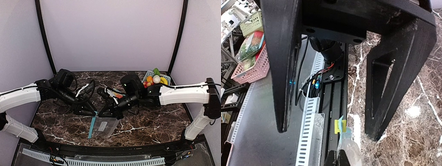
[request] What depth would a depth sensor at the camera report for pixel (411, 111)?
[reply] Approx. 27.7 cm.
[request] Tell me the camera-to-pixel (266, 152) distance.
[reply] Approx. 37.6 cm.
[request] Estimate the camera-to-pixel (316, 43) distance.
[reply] Approx. 39.5 cm.
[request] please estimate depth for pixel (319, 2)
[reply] Approx. 7.3 cm.
